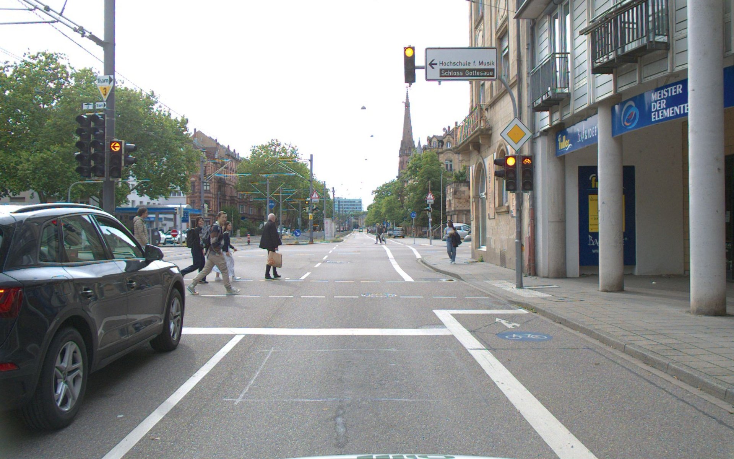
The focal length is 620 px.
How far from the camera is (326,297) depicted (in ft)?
41.7

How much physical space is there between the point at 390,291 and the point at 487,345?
6477 mm

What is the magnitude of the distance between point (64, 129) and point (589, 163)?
69.0m

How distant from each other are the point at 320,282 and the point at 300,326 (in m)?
7.49

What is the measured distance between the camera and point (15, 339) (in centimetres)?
389

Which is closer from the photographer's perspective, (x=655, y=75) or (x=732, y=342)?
(x=732, y=342)

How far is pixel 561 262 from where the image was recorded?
55.7 feet

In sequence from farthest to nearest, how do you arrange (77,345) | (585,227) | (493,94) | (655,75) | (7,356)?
(493,94), (585,227), (655,75), (77,345), (7,356)

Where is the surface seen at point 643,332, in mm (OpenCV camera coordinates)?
(3530, 1332, 8045)

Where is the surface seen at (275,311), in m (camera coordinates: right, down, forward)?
(-1.70, 1.41, 10.67)

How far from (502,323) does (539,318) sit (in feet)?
2.80

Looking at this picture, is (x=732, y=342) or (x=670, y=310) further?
(x=670, y=310)

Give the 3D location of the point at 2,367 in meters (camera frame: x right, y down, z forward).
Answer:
(-2.30, 0.84, 3.83)

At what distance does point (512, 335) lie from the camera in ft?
27.7

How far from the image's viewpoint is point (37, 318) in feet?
13.2

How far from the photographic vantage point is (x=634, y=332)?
26.6 feet

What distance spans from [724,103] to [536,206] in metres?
8.30

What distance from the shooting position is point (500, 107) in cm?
2096

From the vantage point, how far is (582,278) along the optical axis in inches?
649

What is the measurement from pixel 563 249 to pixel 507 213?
3682 millimetres

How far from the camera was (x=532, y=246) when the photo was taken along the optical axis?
17.7m

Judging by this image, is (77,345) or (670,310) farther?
(670,310)

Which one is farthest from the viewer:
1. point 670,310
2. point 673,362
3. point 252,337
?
point 670,310
